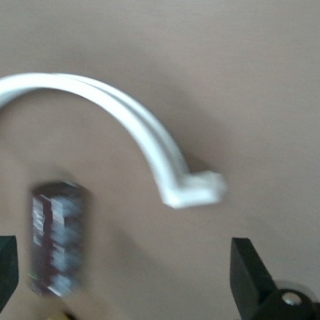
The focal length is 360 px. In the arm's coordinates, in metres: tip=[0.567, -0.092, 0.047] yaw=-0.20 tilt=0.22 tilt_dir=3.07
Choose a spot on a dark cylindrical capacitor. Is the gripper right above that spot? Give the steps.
Dark cylindrical capacitor: at (59, 237)
Going straight down, the gripper lands at: (148, 213)
Error right in the picture ≈ -0.049 m
Error up in the picture ≈ -0.009 m
Picture right, in the arm's axes = (cos(yaw), sin(yaw)) = (cos(-0.20), sin(-0.20)) = (0.980, -0.199)
Picture up, in the arm's axes = (-sin(yaw), cos(yaw)) = (0.199, 0.980)
Move = error right × picture right + error up × picture up = -0.049 × (0.980, -0.199) + (-0.009) × (0.199, 0.980) = (-0.050, 0.001) m
New position = tip + move = (0.567, -0.092) + (-0.050, 0.001) = (0.517, -0.091) m
Distance to move = √((-0.050)² + 0.001²) = 0.050 m
Lined up (within 0.02 m)? 0.050 ≥ 0.02, so no
